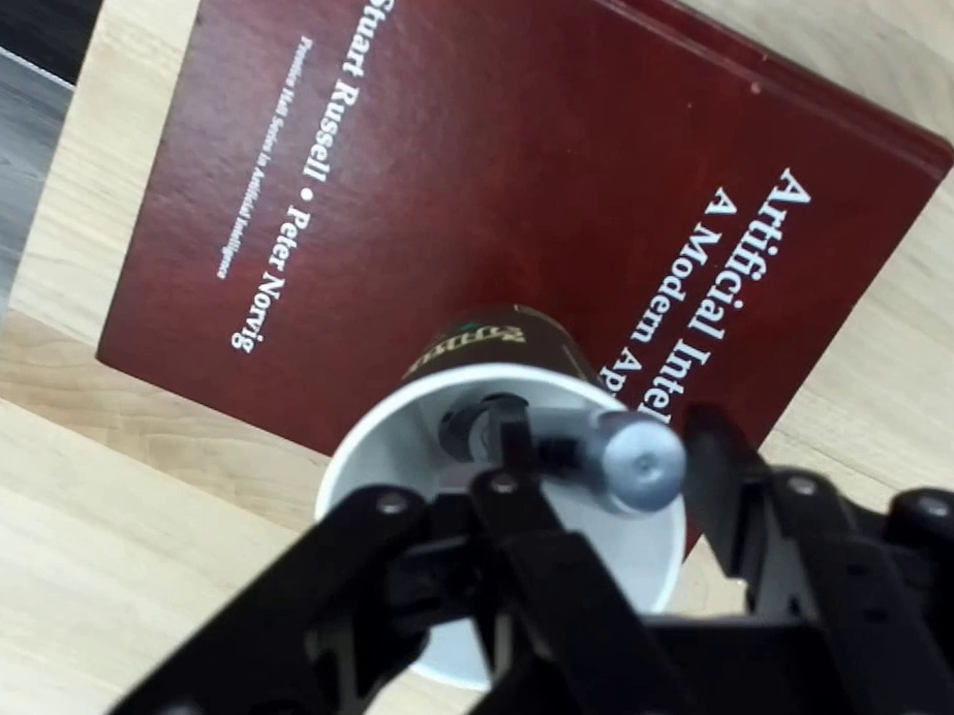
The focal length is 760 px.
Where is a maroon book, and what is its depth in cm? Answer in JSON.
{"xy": [564, 156], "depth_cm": 25.3}
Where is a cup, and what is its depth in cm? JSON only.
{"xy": [504, 349], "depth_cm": 19.6}
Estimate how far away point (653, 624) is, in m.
0.098
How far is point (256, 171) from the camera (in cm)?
25.8
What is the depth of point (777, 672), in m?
0.088
